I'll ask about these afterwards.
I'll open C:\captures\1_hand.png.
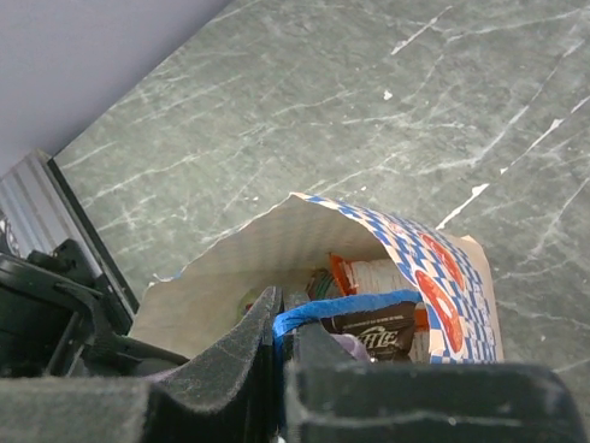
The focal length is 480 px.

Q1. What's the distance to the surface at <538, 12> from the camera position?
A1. The surface at <538, 12> lies at roughly 60.7 cm from the camera.

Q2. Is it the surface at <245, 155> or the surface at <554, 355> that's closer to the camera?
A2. Between the surface at <245, 155> and the surface at <554, 355>, the lens is nearest to the surface at <554, 355>.

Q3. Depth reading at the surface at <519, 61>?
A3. The surface at <519, 61> sits 59.1 cm from the camera.

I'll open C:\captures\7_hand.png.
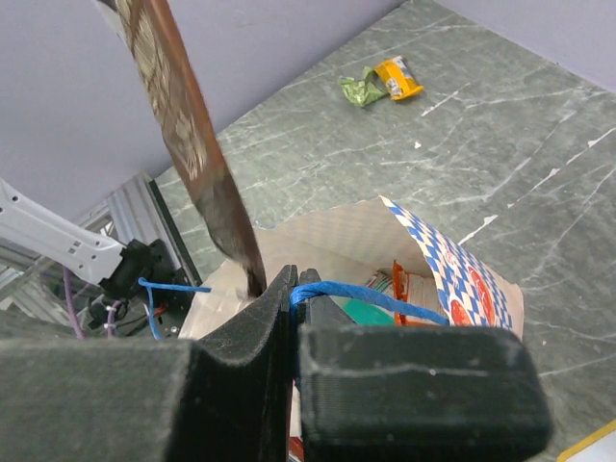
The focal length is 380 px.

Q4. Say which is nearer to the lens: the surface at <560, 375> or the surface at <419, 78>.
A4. In this photo, of the surface at <560, 375> and the surface at <419, 78>, the one closer to the camera is the surface at <560, 375>.

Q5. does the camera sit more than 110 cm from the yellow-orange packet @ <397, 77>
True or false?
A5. False

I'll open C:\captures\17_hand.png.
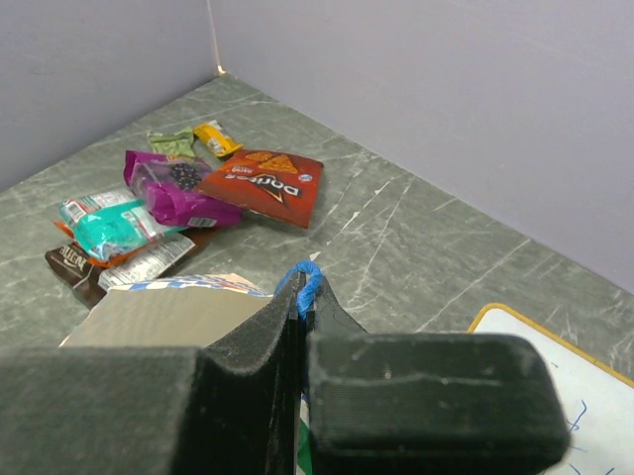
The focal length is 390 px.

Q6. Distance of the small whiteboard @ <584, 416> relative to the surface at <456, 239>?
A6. A straight line from the surface at <456, 239> to the small whiteboard @ <584, 416> would be 33.5 cm long.

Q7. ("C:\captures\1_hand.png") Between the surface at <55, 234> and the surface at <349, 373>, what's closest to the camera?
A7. Comparing the surface at <55, 234> with the surface at <349, 373>, the nearer to the camera is the surface at <349, 373>.

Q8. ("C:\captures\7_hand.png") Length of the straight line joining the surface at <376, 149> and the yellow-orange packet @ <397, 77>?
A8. The real-world distance between the surface at <376, 149> and the yellow-orange packet @ <397, 77> is approximately 14.4 cm.

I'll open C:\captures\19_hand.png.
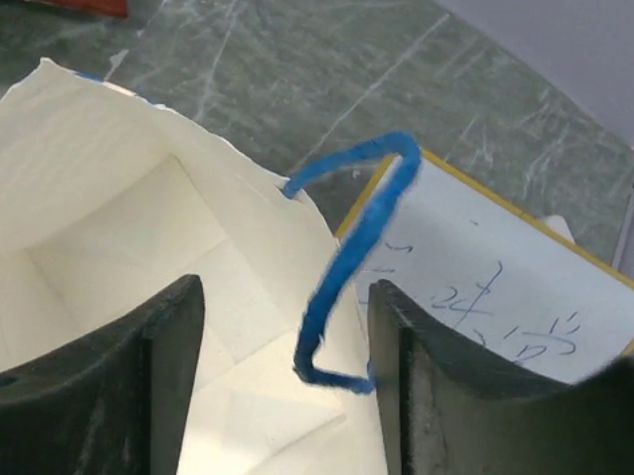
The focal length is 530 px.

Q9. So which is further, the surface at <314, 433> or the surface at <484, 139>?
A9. Comparing the surface at <484, 139> and the surface at <314, 433>, the more distant object is the surface at <484, 139>.

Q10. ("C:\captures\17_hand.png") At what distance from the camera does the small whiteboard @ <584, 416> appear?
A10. The z-distance from the camera to the small whiteboard @ <584, 416> is 41.4 cm.

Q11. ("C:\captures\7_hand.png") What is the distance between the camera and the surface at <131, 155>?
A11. Looking through the camera, the surface at <131, 155> is about 77.3 cm away.

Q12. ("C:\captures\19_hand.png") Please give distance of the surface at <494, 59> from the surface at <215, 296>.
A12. The estimated distance from the surface at <215, 296> to the surface at <494, 59> is 45.4 cm.

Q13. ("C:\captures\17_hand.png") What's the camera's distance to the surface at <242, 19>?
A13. As far as I can tell, the surface at <242, 19> is 82.7 cm from the camera.

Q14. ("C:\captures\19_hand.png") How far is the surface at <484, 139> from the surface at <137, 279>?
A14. Taking depth into account, the surface at <484, 139> and the surface at <137, 279> are 42.1 cm apart.

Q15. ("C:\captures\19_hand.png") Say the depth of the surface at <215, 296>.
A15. From the lens, the surface at <215, 296> is about 46.7 cm away.

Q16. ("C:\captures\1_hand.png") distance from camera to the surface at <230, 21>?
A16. As far as I can tell, the surface at <230, 21> is 76.2 cm from the camera.

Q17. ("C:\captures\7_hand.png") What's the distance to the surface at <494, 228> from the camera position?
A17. The distance between the lens and the surface at <494, 228> is 53.9 cm.

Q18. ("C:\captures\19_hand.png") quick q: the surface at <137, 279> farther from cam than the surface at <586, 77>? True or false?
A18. False

